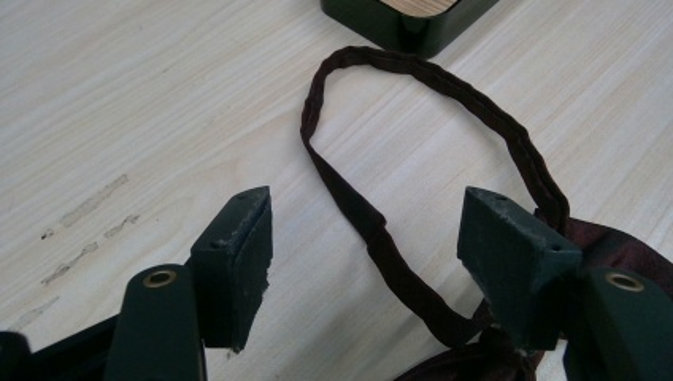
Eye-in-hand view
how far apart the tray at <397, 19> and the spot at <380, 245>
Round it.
About 0.12 meters.
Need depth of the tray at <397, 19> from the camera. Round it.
About 0.19 meters.
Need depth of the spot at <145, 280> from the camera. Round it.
About 0.07 meters.
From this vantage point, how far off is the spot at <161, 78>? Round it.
About 0.22 meters.
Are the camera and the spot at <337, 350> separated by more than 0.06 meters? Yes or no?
Yes.
